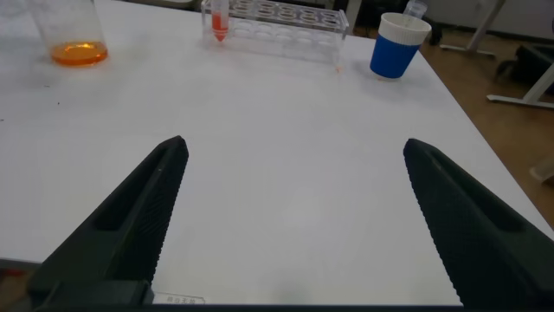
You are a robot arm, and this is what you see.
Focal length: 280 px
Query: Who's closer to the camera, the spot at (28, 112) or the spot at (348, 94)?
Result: the spot at (28, 112)
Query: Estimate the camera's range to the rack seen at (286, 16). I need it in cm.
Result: approx. 48.0cm
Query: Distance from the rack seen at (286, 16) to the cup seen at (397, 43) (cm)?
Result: approx. 19.0cm
